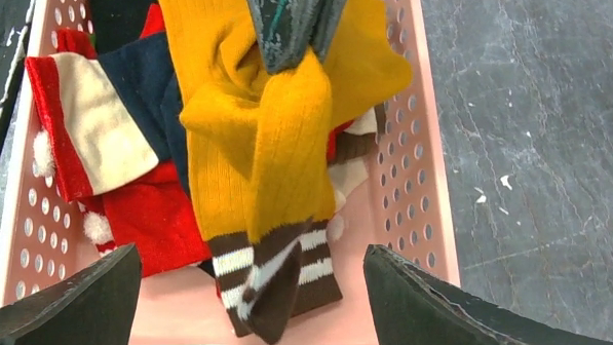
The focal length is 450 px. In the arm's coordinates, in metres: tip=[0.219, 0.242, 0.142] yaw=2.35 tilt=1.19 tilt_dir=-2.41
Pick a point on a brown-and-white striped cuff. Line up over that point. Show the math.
Brown-and-white striped cuff: pixel (275, 276)
Where the gripper would land: (247, 261)
Gap right in the image ≈ 0.011 m
Gap up in the image ≈ -0.005 m
Image right, in the arm's axes = (cos(yaw), sin(yaw)) = (cos(2.35), sin(2.35)) = (-0.703, 0.711)
Image up, in the arm's axes = (-sin(yaw), cos(yaw)) = (-0.711, -0.703)
Move = gap right · image right + gap up · image up = 0.011 · (-0.703, 0.711) + (-0.005) · (-0.711, -0.703) = (-0.004, 0.011) m
New position = tip + move = (0.219, 0.242) + (-0.004, 0.011) = (0.215, 0.253) m
Length of the move = √((-0.004)² + 0.011²) = 0.012 m
Already lined up (within 0.02 m)? 0.012 < 0.02, so yes
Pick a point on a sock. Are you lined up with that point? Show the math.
Sock: pixel (261, 141)
Where the gripper would land: (247, 261)
Gap right in the image ≈ -0.001 m
Gap up in the image ≈ 0.029 m
Image right, in the arm's axes = (cos(yaw), sin(yaw)) = (cos(2.35), sin(2.35)) = (-0.703, 0.711)
Image up, in the arm's axes = (-sin(yaw), cos(yaw)) = (-0.711, -0.703)
Move = gap right · image right + gap up · image up = -0.001 · (-0.703, 0.711) + 0.029 · (-0.711, -0.703) = (-0.020, -0.021) m
New position = tip + move = (0.219, 0.242) + (-0.020, -0.021) = (0.199, 0.221) m
Length of the move = √((-0.020)² + (-0.021)²) = 0.029 m
Lined up (within 0.02 m)? 0.029 ≥ 0.02, so no
